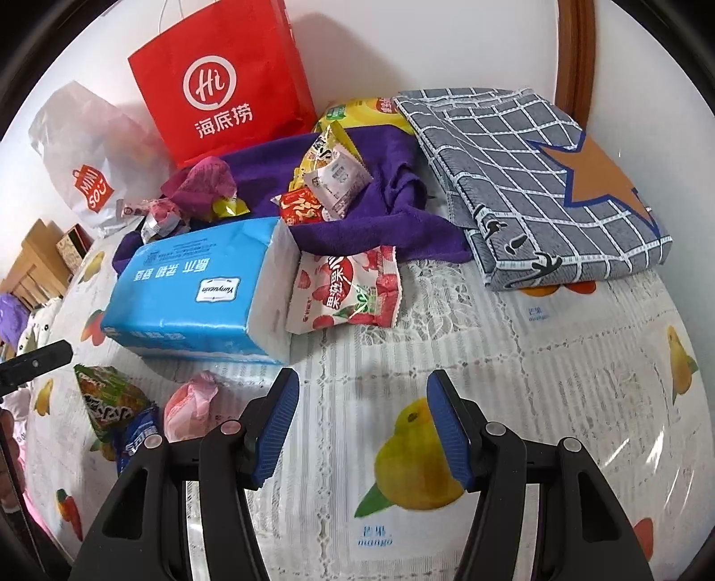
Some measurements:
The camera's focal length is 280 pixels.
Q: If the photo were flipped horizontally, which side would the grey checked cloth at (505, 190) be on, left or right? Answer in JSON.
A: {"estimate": "left"}
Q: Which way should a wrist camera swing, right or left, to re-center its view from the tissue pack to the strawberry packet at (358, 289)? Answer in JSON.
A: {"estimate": "right"}
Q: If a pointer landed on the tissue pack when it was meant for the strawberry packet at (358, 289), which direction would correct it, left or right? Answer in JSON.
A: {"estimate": "right"}
